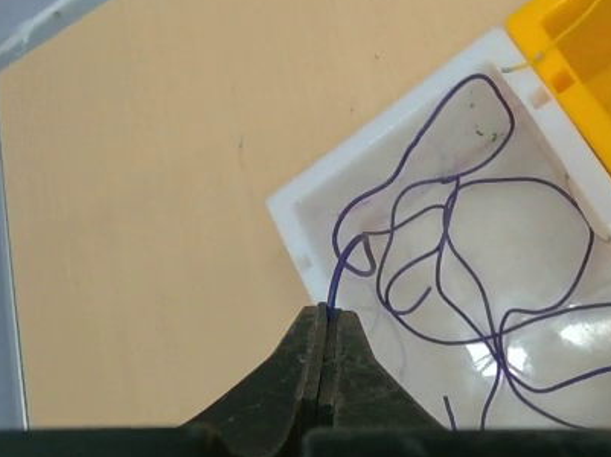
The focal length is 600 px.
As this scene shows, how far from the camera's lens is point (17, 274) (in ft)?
1.527

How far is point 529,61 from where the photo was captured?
0.210 meters

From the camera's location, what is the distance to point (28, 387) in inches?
17.32

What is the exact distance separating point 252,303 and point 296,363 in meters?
0.251

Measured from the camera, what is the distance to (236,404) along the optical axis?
8.7 centimetres

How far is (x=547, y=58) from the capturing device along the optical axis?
0.206m

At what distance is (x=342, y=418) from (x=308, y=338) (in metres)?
0.040

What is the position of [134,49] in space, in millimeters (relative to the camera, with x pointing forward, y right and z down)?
(437, -120, -126)

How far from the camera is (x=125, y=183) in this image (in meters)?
0.421

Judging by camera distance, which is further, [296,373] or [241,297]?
[241,297]

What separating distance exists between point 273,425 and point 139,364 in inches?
13.18

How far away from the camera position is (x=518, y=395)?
26.3cm

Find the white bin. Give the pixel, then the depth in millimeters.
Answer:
(303,207), 261 millimeters

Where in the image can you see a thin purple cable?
(473, 259)

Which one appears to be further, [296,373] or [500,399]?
[500,399]

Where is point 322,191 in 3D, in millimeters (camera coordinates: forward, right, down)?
(258, 8, -16)

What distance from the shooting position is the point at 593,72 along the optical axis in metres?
0.261

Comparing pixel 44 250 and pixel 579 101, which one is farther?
pixel 44 250

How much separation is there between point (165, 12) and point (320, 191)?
240mm
